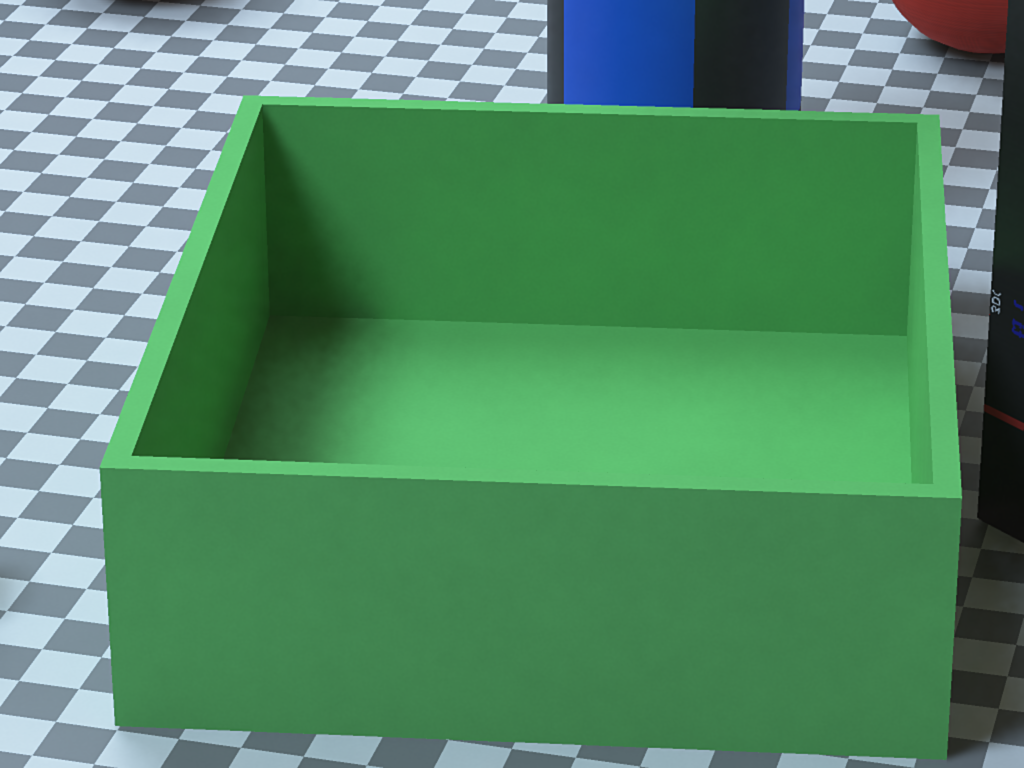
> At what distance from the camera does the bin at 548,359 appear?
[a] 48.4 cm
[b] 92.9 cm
b
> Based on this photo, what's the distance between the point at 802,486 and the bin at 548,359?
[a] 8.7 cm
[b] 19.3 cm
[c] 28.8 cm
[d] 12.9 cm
b
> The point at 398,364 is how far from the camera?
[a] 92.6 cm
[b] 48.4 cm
a
